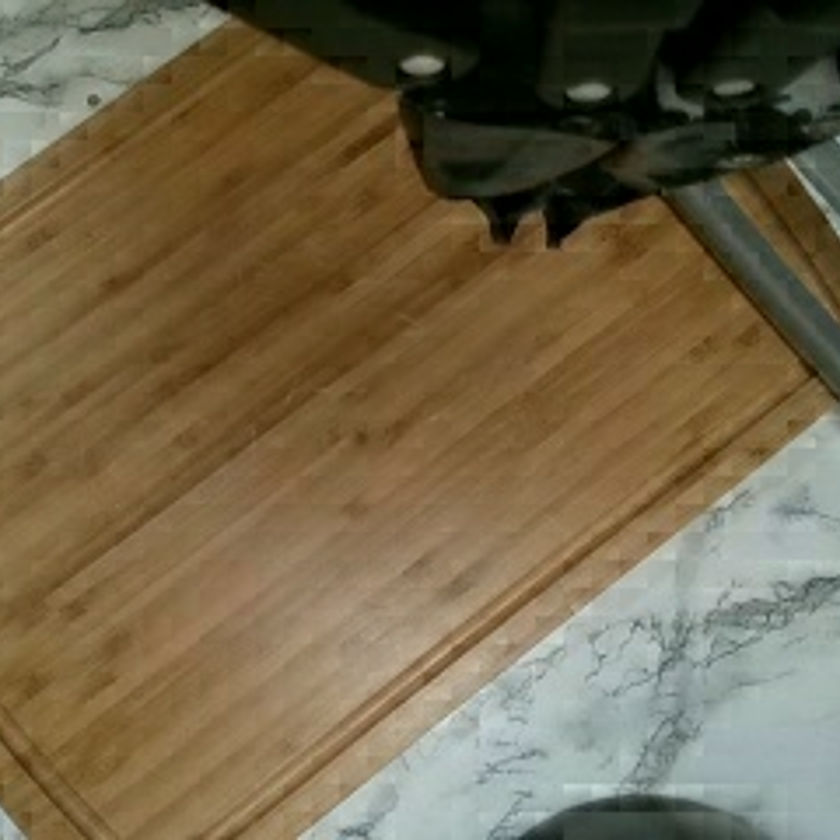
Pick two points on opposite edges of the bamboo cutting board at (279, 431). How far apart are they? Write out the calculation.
Actual size ≈ 28.9 cm
Edges: (53, 149), (478, 679)
Size in pixels = √((478 - 53)² + (679 - 149)²) = 679 px
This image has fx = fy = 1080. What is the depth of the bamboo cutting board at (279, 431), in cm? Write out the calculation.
Depth = focal length · actual size / size in pixels = 1080 · 28.9 / 679 = 46.0 cm
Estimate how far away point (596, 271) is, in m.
0.460
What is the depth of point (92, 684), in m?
0.437
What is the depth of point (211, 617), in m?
0.441
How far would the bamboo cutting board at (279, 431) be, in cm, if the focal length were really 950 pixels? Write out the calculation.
Depth = focal length · actual size / size in pixels = 950 · 28.9 / 679 = 40.4 cm
